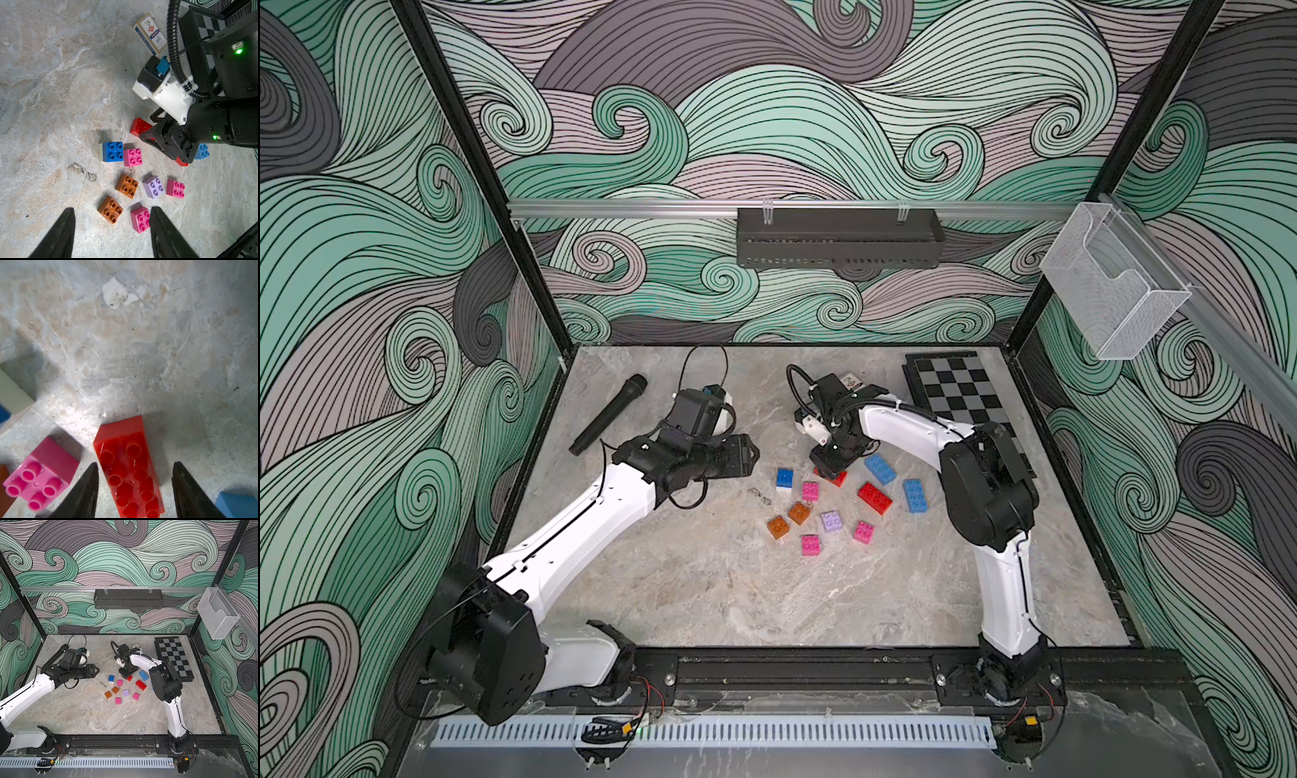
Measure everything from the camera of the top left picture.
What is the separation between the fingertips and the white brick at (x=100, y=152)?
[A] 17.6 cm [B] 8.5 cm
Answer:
A
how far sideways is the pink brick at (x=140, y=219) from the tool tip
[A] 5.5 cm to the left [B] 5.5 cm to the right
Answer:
B
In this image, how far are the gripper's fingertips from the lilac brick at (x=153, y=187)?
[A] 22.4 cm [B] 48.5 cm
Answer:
A
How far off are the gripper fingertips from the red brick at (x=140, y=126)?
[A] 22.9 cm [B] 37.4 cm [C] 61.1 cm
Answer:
A
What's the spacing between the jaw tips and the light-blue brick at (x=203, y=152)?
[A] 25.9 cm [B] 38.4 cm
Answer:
B
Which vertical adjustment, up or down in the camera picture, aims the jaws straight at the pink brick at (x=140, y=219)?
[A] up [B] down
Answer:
B
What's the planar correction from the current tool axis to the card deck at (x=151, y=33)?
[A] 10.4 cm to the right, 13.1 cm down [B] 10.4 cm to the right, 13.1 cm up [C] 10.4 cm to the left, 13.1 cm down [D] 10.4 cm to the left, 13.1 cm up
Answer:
B
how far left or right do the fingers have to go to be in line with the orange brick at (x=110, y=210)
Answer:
0.2 cm to the left
